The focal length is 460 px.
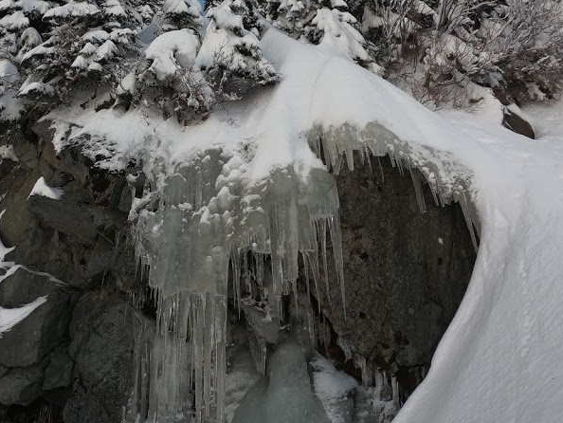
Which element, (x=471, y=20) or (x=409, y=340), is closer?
(x=409, y=340)

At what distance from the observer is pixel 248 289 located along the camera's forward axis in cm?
805

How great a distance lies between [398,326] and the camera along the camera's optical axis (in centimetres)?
788

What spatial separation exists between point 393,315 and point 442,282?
3.08ft

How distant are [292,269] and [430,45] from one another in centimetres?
882

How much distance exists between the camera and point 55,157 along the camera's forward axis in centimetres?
917

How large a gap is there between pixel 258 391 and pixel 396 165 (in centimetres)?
458

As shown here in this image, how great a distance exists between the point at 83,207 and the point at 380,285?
5.73 metres

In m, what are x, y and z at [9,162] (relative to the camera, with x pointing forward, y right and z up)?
(12.02, -7.66, 1.40)

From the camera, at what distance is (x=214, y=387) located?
8.01 meters

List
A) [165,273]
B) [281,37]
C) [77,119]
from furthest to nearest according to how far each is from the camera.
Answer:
[281,37] → [77,119] → [165,273]

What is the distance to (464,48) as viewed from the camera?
42.0 ft

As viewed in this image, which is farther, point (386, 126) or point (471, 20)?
point (471, 20)

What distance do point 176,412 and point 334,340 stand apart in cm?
317

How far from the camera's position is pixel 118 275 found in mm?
8528

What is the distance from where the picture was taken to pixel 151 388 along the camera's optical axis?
8.20 metres

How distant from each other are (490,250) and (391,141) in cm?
220

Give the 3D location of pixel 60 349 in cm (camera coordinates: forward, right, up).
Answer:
(852, -440, -275)

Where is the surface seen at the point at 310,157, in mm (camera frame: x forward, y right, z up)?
(8031, 455, 907)

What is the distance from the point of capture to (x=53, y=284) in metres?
8.67

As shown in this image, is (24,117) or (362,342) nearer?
(362,342)

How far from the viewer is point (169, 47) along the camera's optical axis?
985 cm

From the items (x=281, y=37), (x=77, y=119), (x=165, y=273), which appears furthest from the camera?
(x=281, y=37)
